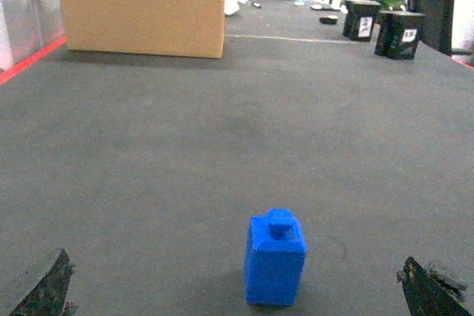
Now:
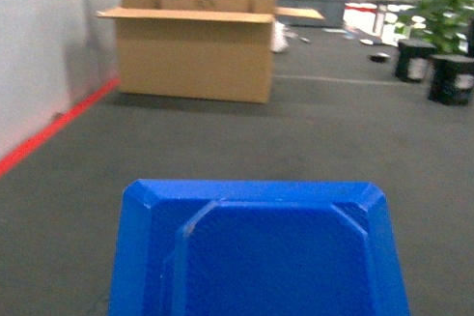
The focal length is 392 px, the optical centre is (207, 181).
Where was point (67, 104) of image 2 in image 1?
[9, 61]
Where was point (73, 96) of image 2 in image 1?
[16, 52]
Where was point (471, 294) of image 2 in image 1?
[423, 210]
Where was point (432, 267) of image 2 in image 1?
[387, 190]
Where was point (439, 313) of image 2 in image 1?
[396, 227]
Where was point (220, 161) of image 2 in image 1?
[176, 108]
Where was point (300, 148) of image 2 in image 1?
[257, 96]
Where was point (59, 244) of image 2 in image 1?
[7, 187]
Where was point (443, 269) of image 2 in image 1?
[397, 191]
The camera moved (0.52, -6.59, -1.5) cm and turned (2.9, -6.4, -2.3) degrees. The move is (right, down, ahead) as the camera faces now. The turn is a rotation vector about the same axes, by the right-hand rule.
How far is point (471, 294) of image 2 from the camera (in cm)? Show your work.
Same point in image 1: (423, 210)
Lens distortion: small
Corrected for the turn = (423, 210) rotated by (-2.9, 6.4, 2.3) degrees = (484, 243)
Parallax in y = 243 - 294 = -51 px
Pixels from centre = 243 - 181 = 62 px
Depth = (focal length * move down - pixels from centre * move ahead) / parallax = (392 * (-6.59) - 62 * (-1.5)) / (-51) = (-2583.28 - (-93)) / (-51) = -2490.28 / (-51) = 48.8 cm
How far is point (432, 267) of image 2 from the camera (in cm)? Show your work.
Same point in image 1: (387, 190)
Lens distortion: small
Corrected for the turn = (387, 190) rotated by (-2.9, 6.4, 2.3) degrees = (443, 220)
Parallax in y = 220 - 267 = -47 px
Pixels from centre = 220 - 181 = 39 px
Depth = (focal length * move down - pixels from centre * move ahead) / parallax = (392 * (-6.59) - 39 * (-1.5)) / (-47) = (-2583.28 - (-58.5)) / (-47) = -2524.78 / (-47) = 53.7 cm
